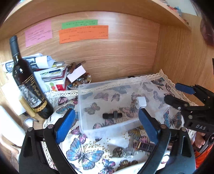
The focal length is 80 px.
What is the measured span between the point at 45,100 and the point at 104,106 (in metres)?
0.206

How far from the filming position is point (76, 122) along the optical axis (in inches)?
8.68

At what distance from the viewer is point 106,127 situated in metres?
0.149

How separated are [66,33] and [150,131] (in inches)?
14.90

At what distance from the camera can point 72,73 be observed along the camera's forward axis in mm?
289

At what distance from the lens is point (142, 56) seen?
0.418 m

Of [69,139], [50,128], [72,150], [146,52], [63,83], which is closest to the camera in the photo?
[50,128]

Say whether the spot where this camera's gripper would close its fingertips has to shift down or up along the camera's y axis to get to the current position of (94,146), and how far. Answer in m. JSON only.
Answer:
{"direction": "down", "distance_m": 0.120}

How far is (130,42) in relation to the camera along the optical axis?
0.353 metres

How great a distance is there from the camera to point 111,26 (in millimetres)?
285

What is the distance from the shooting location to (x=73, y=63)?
0.972ft

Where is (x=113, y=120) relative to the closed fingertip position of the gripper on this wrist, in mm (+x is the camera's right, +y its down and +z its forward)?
(21, 69, 105)

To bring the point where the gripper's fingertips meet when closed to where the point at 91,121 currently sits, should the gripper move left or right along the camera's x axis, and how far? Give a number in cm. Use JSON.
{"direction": "left", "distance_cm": 4.7}

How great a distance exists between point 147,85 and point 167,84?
0.134m

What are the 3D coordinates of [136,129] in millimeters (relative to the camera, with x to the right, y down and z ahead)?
(86, 127, 207)

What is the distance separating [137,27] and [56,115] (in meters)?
0.507

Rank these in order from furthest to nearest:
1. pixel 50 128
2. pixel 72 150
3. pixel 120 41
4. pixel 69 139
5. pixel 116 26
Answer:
pixel 120 41 > pixel 116 26 > pixel 69 139 > pixel 72 150 > pixel 50 128

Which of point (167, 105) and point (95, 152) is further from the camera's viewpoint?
point (167, 105)

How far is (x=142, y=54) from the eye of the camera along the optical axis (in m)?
0.412

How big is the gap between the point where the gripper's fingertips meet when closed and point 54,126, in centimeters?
8.6

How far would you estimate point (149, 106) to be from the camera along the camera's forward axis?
0.908 ft

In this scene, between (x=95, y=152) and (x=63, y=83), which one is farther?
(x=63, y=83)

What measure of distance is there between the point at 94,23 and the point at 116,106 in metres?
0.334

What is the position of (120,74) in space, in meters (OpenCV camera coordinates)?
(0.071, -0.067, 0.448)

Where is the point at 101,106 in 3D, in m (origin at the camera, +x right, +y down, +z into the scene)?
(-0.020, 0.070, 0.279)

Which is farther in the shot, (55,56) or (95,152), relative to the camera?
(55,56)

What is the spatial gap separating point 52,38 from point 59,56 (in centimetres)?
9.1
